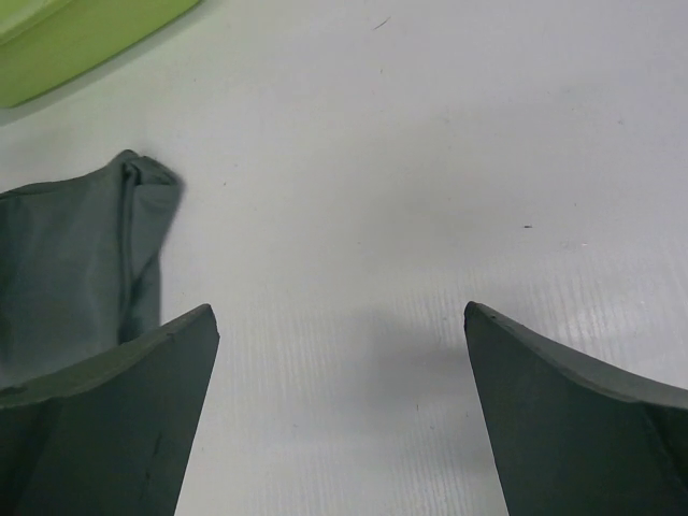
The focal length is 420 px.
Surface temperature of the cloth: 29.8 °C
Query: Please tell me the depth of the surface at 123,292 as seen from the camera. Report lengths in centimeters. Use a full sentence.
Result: The range from the camera to the surface at 123,292 is 31.9 cm.
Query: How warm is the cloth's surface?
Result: The cloth's surface is at 29.8 °C.
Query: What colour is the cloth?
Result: Dark grey
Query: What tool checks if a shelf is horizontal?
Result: A spirit level
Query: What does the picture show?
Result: Two dark gripper fingers are over a pale surface, with a folded dark grey cloth at the left and part of a bright green object in the top left corner.
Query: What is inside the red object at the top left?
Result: The object at the top left is green, not red, and its contents can't be seen.
